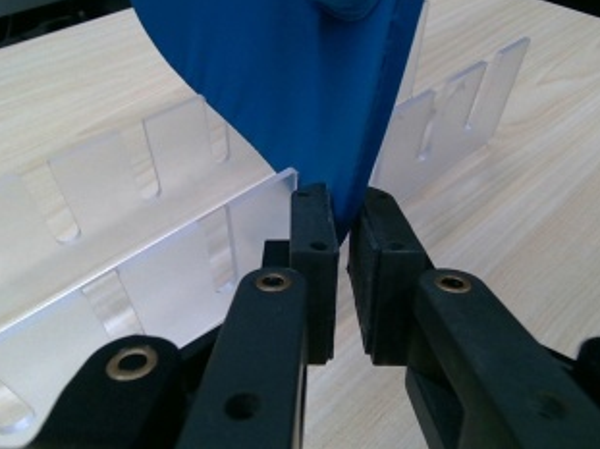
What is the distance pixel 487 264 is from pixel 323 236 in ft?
0.464

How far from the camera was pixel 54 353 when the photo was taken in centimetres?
12.5

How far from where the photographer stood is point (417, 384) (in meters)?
0.079

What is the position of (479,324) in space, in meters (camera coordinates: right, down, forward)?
(0.028, 0.015, 0.064)

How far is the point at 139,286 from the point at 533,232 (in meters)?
0.188

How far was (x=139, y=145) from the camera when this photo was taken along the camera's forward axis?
0.224m

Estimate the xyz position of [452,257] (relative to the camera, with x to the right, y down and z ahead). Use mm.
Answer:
(75, 16, 203)

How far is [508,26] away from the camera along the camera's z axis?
0.372 meters

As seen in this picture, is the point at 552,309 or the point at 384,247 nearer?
the point at 384,247

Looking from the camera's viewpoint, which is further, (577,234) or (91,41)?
(91,41)

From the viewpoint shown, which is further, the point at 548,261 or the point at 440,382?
the point at 548,261

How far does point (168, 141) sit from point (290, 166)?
0.066 metres

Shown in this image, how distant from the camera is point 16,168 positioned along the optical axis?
0.257 m

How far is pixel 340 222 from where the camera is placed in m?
0.107

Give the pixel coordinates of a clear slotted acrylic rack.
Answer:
(182,243)

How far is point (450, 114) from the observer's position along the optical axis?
0.200 m

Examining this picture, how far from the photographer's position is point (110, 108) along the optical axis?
29.8 centimetres

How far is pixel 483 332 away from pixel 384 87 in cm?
5.5
